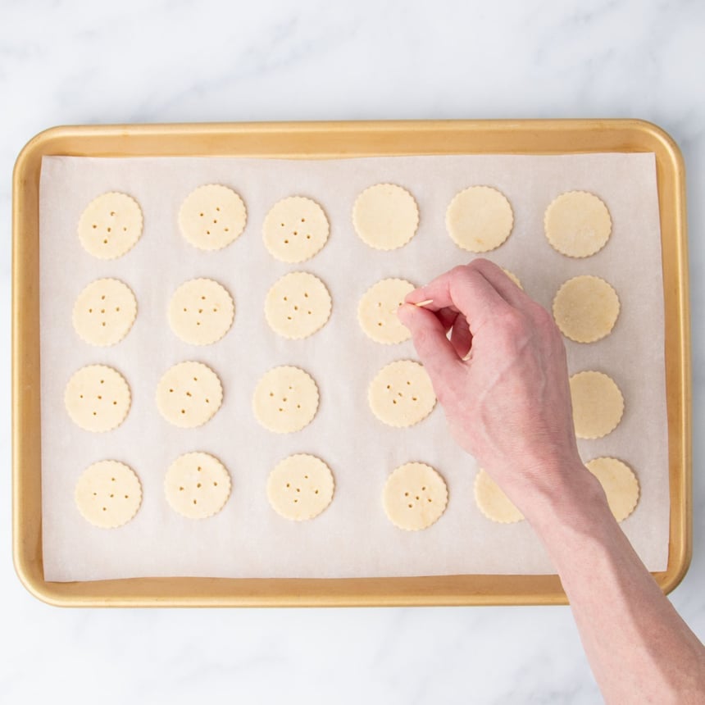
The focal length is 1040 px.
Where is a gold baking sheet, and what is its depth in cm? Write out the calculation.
Pixel: (338, 145)
Opposite edges: (19, 401), (683, 268)
Size in the image = √((683 - 19)² + (401 - 268)²) = 677 px
Real size ≈ 45.3 cm
Depth = focal length · real size / size in the image = 1040 · 45.3 / 677 = 69.6 cm
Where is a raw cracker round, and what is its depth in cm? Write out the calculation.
Pixel: (108, 493)
Opposite edges: (99, 526), (116, 461)
Size in the image = √((116 - 99)² + (526 - 461)²) = 67 px
Real size ≈ 4.6 cm
Depth = focal length · real size / size in the image = 1040 · 4.6 / 67 = 71.4 cm
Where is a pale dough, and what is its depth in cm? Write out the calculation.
Pixel: (110, 225)
Opposite edges: (90, 253), (130, 197)
Size in the image = √((130 - 90)² + (253 - 197)²) = 69 px
Real size ≈ 4.7 cm
Depth = focal length · real size / size in the image = 1040 · 4.7 / 69 = 70.8 cm
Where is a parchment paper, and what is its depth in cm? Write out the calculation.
Pixel: (330, 366)
Opposite edges: (45, 400), (660, 321)
Size in the image = √((660 - 45)² + (400 - 321)²) = 620 px
Real size ≈ 42.0 cm
Depth = focal length · real size / size in the image = 1040 · 42.0 / 620 = 70.5 cm
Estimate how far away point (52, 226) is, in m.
0.710
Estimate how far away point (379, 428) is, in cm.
70.5
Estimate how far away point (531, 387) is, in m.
0.615
